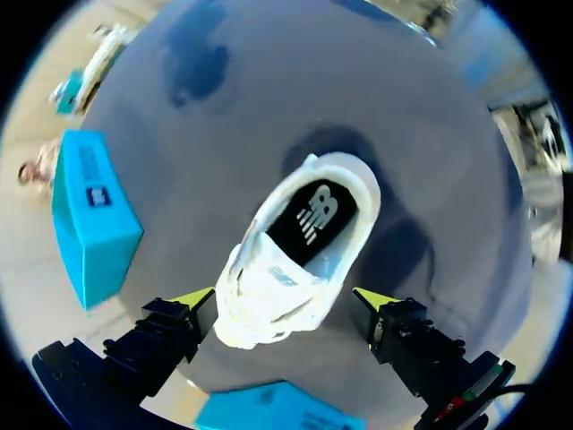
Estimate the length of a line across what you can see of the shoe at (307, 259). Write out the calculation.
True size ≈ 8.8 cm
Edges: (248, 228), (344, 278)
Size in pixels = √((344 - 248)² + (278 - 228)²) = 108 px
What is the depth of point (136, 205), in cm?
28.8
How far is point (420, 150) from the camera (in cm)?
19.0
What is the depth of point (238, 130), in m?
0.23
